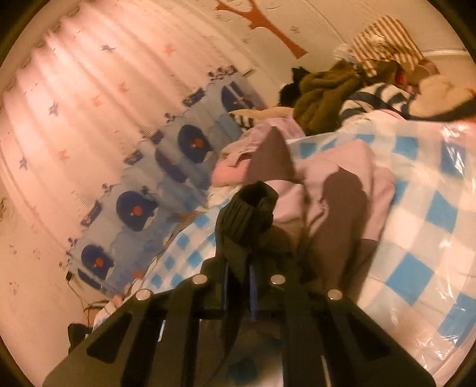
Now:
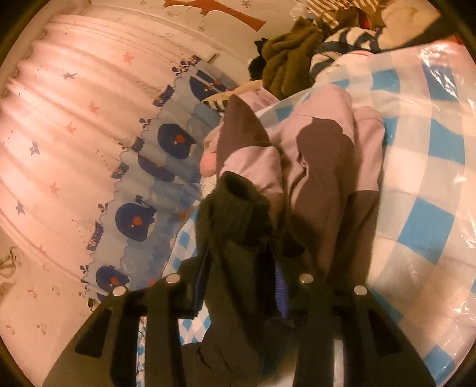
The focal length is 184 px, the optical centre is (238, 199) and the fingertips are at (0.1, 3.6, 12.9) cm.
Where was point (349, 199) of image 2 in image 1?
[355, 244]
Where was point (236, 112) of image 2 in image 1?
[275, 143]
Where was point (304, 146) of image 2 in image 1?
[327, 192]
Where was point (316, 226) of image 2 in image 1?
[326, 261]
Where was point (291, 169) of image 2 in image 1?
[311, 207]
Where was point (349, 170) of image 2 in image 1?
[360, 220]
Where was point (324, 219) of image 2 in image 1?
[333, 256]
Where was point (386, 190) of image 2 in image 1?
[383, 241]
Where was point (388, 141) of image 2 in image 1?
[395, 201]
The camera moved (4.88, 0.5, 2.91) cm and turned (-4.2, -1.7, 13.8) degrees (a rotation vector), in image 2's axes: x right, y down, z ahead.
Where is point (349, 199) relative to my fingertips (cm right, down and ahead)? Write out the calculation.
In image 1: (355, 244)
Lens distortion: too large to triangulate
Depth ≈ 17.7 cm
Right of the camera ≈ 12.3 cm
Down from the camera ≈ 0.0 cm
From the fingertips = (right, down, depth) − fingertips = (12.3, 0.0, 17.7) − (0.1, 3.6, 12.9) = (12.2, -3.6, 4.8) cm
Between the fingers? no
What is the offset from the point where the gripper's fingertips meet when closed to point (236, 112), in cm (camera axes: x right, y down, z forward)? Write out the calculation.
In image 1: (275, 143)
Lens distortion: small
Without the rotation = (275, 143) rotated by (4.2, 1.7, -13.8) degrees = (265, 119)
Parallax in x = 265 − 236 = 29 px
Pixels from centre = 265 − 238 = 27 px
Depth = (focal length × move right − pixels from centre × move ahead) ÷ parallax = (184 × 4.88 − 27 × 2.91) ÷ 29 = (897.92 − 78.57) ÷ 29 = 819.35 ÷ 29 = 28.3 cm
Right of the camera ≈ -0.4 cm
Down from the camera ≈ -14.7 cm
From the fingertips = (right, down, depth) − fingertips = (-0.4, -14.7, 28.3) − (0.1, 3.6, 12.9) = (-0.5, -18.3, 15.4) cm
Between the fingers? no
